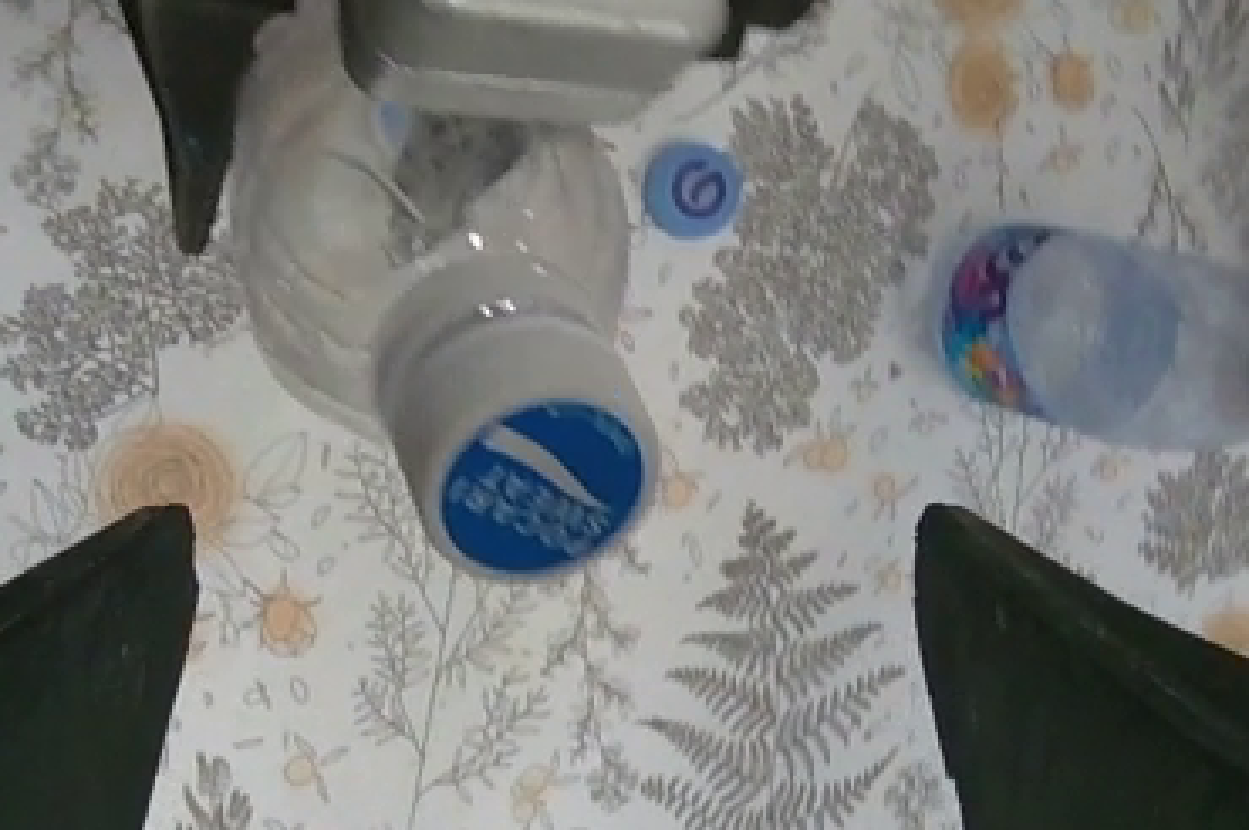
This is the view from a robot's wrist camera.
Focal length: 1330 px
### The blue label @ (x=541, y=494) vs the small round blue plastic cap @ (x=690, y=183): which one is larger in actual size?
small round blue plastic cap

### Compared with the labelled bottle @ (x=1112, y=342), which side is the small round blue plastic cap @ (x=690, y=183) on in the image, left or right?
left

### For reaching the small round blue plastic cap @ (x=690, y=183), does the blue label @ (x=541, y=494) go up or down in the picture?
up

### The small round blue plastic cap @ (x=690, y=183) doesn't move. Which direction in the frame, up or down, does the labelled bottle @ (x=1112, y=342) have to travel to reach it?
up

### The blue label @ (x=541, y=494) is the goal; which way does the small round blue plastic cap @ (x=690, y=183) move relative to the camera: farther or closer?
closer

